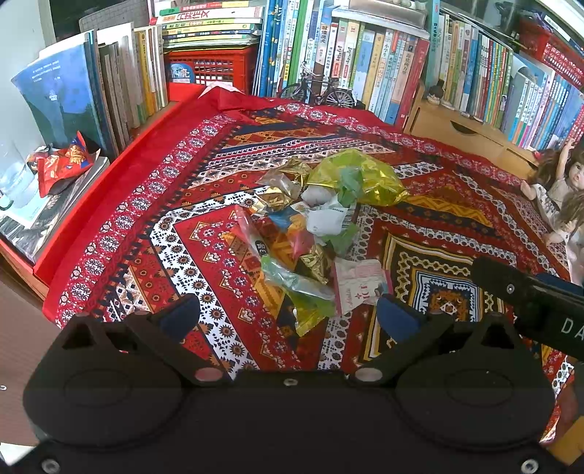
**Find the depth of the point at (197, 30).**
46.1 cm

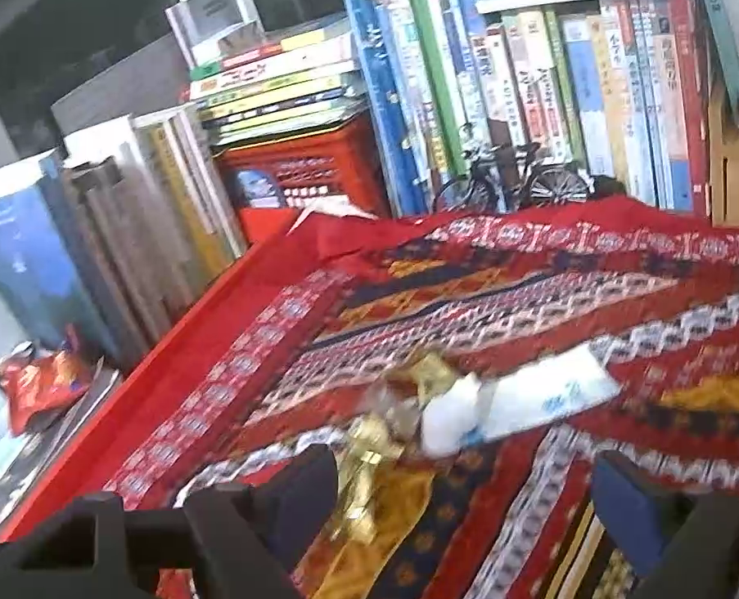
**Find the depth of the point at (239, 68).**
70.4 cm

